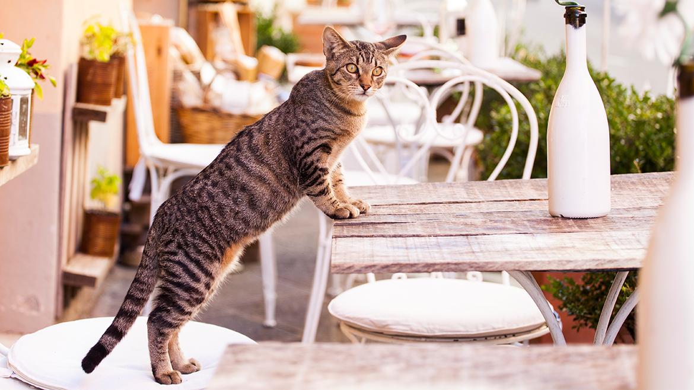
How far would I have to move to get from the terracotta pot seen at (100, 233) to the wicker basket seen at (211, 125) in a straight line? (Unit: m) 0.58
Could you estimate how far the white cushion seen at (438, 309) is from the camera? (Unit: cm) 191
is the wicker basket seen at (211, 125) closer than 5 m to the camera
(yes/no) yes
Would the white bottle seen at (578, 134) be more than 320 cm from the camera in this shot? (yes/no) no
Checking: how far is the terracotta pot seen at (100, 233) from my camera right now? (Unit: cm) 273
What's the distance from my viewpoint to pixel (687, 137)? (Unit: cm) 125
